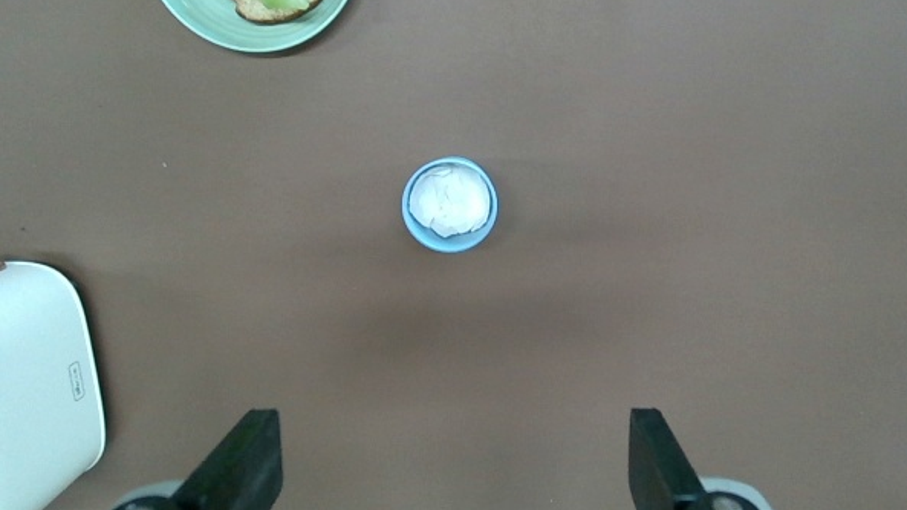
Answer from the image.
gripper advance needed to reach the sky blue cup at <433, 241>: 0.352m
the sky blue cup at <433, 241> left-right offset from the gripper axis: 0.043m to the left
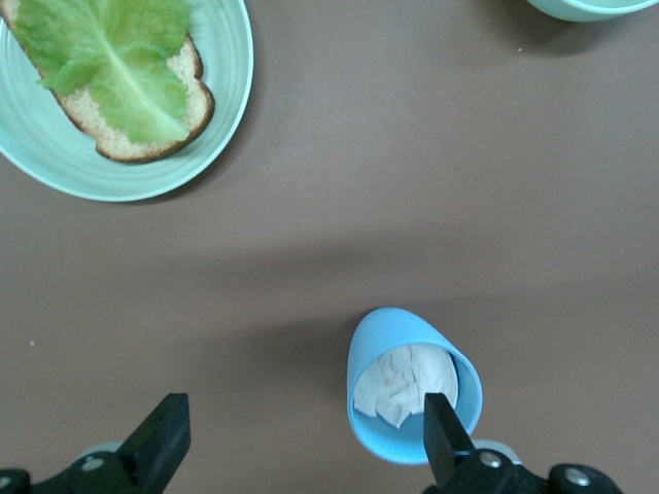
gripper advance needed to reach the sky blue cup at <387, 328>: 0.106m
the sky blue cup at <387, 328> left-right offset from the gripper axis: 0.047m to the right
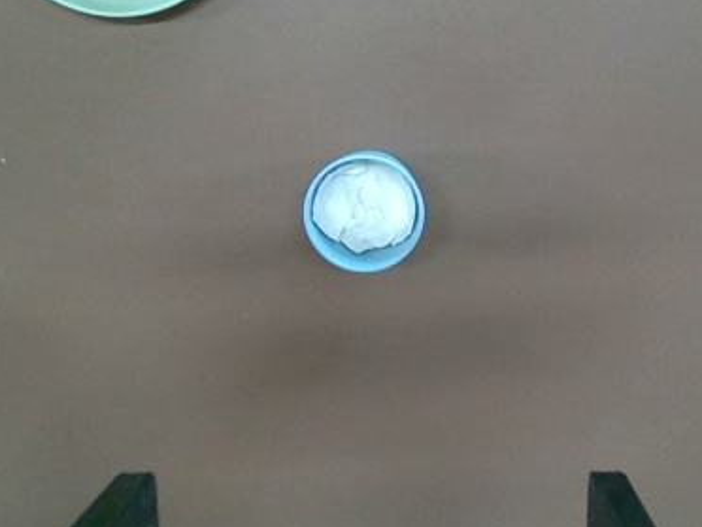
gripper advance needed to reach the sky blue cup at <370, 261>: 0.338m
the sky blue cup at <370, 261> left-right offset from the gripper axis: 0.025m to the left
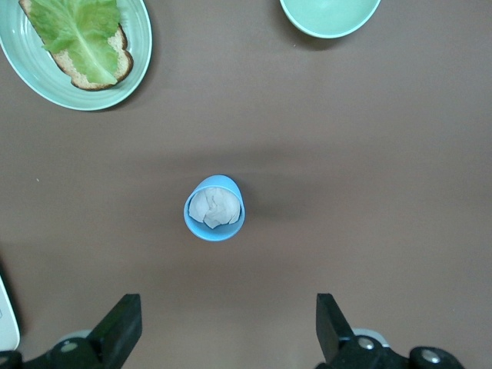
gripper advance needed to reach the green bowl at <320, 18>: 0.262m
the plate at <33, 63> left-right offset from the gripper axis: 0.289m to the left
